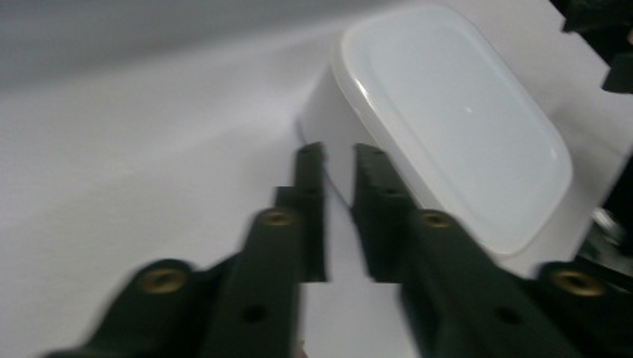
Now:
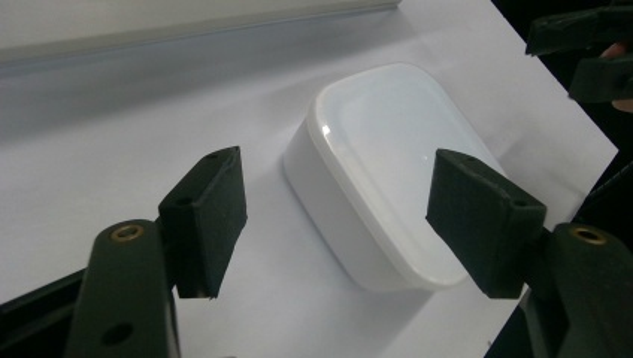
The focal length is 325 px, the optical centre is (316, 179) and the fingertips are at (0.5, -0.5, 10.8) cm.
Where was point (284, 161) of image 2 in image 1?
[301, 123]
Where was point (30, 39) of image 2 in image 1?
out of view
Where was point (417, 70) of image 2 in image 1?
[451, 15]
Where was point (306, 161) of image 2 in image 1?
[332, 115]
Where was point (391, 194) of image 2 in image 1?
[435, 151]
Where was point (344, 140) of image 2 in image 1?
[379, 91]
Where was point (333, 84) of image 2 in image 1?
[357, 27]
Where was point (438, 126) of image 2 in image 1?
[478, 76]
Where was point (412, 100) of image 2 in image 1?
[449, 48]
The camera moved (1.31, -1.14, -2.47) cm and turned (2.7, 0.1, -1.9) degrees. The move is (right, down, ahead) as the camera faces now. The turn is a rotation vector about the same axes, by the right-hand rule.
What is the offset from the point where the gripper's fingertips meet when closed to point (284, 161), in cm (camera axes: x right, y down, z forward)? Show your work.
Match in image 1: (301, 123)
Lens distortion: small
Without the rotation = (301, 123) rotated by (-2.7, -0.1, 1.9) degrees = (302, 138)
Parallax in y = 138 − 161 = -23 px
Pixels from centre = 138 − 179 = -41 px
Depth = (focal length × move down − pixels from centre × move ahead) ÷ parallax = (325 × (-1.14) − (-41) × (-2.47)) ÷ (-23) = (-370.5 − 101.27) ÷ (-23) = -471.77 ÷ (-23) = 20.5 cm
Right of the camera = (x − centre x) × depth ÷ focal length = (284 − 316) × 20.5 ÷ 325 = -2.0 cm
Down from the camera = (y − centre y) × depth ÷ focal length = (161 − 179) × 20.5 ÷ 325 = -1.1 cm
From the fingertips = (right, down, depth) − fingertips = (-2.0, -1.1, 20.5) − (0.5, -0.5, 10.8) = (-2.5, -0.6, 9.7) cm
Between the fingers? no
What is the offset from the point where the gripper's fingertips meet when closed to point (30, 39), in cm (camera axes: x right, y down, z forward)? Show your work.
Match in image 1: out of view, so can't triangulate
Depth ≈ 16.6 cm
Right of the camera = (x − centre x) × depth ÷ focal length = (30 − 316) × 16.6 ÷ 325 = -14.6 cm
Down from the camera = (y − centre y) × depth ÷ focal length = (39 − 179) × 16.6 ÷ 325 = -7.2 cm
From the fingertips = (right, down, depth) − fingertips = (-14.6, -7.2, 16.6) − (0.5, -0.5, 10.8) = (-15.1, -6.7, 5.8) cm
Between the fingers? no
